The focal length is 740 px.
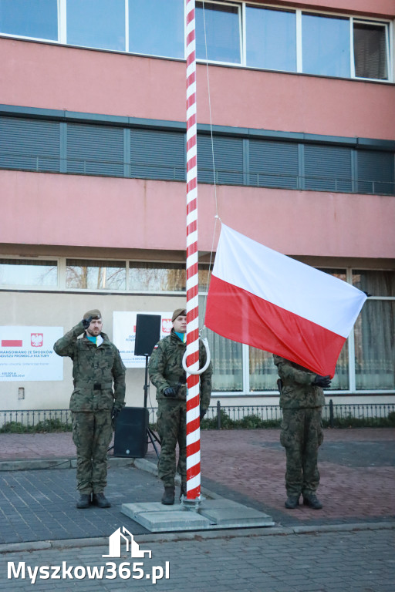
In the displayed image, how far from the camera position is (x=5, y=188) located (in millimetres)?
16891

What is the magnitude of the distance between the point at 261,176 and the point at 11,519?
13430 millimetres

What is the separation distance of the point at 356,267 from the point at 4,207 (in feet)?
32.2

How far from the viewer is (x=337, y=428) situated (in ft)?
62.3

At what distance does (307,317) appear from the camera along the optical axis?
8086 millimetres

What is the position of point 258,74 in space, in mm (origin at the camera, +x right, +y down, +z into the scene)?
(1606, -5810, 19266)

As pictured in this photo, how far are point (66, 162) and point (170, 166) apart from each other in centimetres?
261

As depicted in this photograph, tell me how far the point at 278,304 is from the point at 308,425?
142cm

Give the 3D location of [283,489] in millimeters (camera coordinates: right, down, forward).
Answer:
(1128, 2545, 9648)

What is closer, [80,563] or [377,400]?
[80,563]

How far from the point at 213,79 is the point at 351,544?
47.3 ft

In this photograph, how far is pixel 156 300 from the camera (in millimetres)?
19016

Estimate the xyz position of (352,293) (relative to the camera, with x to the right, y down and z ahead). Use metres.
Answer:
(1.77, -0.03, 8.38)

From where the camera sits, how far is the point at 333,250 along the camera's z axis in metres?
19.3

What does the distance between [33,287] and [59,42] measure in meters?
5.95

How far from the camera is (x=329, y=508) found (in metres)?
8.43

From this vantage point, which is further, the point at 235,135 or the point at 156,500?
the point at 235,135

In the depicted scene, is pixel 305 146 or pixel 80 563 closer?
pixel 80 563

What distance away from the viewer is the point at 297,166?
19.8m

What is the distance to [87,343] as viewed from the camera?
832cm

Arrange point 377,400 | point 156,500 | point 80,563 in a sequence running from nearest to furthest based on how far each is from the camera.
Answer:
point 80,563 < point 156,500 < point 377,400

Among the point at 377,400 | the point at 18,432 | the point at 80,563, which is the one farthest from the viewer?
the point at 377,400

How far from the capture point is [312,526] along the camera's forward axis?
7355mm
